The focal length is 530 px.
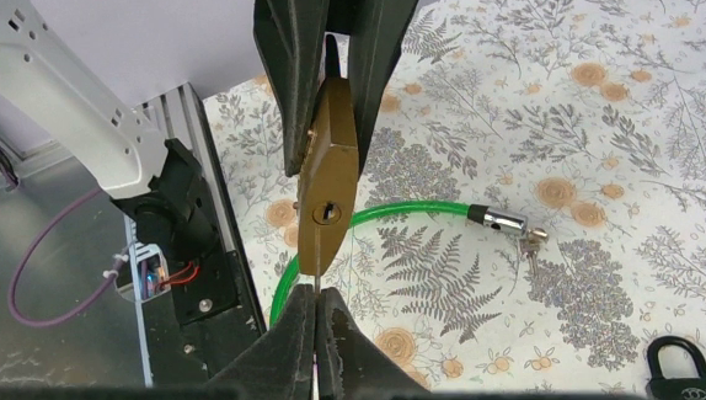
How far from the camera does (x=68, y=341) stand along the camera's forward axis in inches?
22.66

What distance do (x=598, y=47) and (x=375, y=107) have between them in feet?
1.962

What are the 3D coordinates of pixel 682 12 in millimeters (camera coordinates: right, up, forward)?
(407, 231, 694)

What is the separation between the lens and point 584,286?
50.8cm

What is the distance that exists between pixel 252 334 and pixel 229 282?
70 millimetres

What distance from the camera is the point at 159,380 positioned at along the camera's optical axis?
0.527 m

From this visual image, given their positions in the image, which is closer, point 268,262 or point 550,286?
point 550,286

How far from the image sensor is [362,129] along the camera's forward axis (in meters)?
0.191

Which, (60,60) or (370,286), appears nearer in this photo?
(60,60)

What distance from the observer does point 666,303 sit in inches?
19.06

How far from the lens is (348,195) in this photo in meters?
0.170

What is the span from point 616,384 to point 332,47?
15.51 inches

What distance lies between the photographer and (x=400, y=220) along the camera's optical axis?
590 mm

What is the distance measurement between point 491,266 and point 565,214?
9.5cm

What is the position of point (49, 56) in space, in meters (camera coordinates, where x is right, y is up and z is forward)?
(-0.228, 0.108, 0.391)

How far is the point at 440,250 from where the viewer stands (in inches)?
21.98

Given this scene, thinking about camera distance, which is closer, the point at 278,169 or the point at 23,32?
the point at 23,32

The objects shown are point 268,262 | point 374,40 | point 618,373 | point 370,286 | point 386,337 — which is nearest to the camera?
point 374,40

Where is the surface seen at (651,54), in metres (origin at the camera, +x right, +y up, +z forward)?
(0.354, 0.172, 0.662)

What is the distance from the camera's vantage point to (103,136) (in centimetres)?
44.3

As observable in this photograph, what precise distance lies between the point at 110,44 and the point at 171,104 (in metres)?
0.115

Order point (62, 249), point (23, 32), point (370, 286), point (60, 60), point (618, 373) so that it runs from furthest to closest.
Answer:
point (62, 249)
point (370, 286)
point (618, 373)
point (60, 60)
point (23, 32)

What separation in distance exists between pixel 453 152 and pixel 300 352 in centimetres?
56.0
